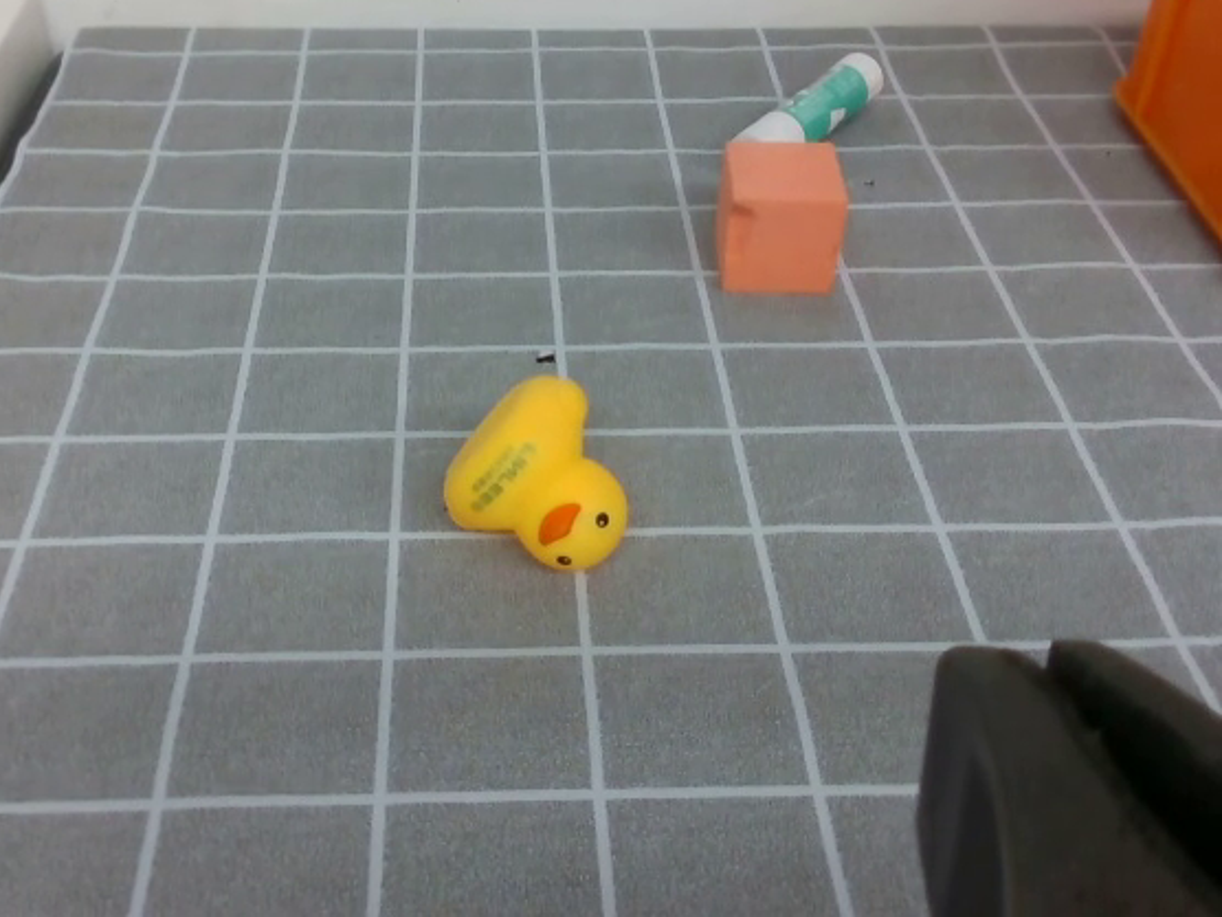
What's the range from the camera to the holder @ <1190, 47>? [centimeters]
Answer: about 48.2 cm
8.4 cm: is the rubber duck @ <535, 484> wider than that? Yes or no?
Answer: no
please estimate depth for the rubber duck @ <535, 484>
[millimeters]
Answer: about 333 mm
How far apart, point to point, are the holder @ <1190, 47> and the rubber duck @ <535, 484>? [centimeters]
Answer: about 31.8 cm
